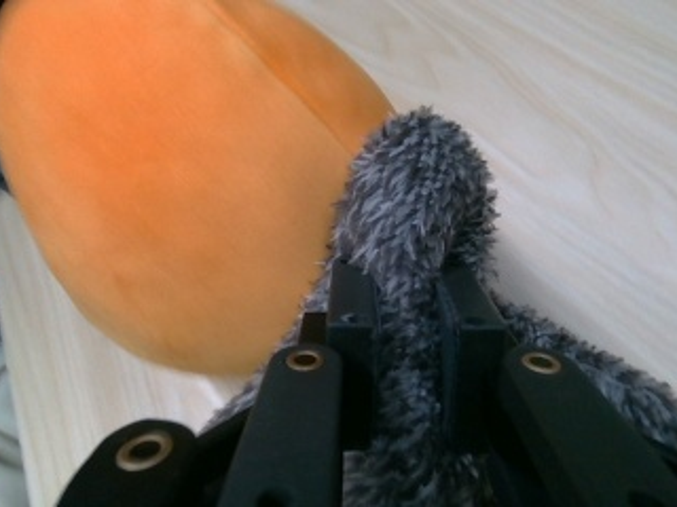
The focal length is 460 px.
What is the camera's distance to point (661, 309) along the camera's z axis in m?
0.144

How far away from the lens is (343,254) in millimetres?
95

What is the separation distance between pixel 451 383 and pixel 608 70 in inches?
7.39

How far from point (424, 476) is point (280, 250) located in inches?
2.20

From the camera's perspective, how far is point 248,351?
0.124m

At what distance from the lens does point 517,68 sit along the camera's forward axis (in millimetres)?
213

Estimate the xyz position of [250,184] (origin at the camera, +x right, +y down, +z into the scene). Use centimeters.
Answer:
(-2.2, -1.8, 11.9)

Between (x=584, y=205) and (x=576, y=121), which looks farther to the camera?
(x=576, y=121)

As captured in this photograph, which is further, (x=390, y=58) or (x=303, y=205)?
(x=390, y=58)

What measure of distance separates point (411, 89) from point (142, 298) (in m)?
0.162

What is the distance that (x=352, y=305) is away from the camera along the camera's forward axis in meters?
0.078

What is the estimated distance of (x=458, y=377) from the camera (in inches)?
2.90

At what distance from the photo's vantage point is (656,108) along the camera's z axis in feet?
0.594

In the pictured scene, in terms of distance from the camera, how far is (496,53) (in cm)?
22.1

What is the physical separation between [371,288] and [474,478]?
1.47 inches

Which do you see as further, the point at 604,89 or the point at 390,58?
the point at 390,58

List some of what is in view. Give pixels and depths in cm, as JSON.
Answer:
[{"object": "plush ball", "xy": [166, 180], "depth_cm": 11.6}, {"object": "cloth", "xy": [415, 227], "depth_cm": 8.9}]

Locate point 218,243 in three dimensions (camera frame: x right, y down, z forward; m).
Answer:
(-0.031, -0.002, 0.122)
